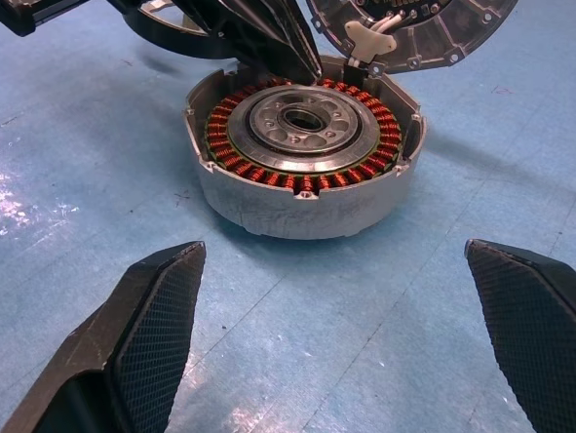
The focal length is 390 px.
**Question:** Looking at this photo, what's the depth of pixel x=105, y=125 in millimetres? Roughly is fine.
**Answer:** 200

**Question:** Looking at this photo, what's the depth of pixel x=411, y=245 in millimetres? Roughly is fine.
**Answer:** 153

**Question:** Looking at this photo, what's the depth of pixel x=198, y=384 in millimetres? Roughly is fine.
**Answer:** 119

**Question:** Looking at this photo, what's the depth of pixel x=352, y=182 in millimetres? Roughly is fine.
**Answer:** 141

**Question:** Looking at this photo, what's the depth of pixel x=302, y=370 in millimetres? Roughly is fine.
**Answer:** 122

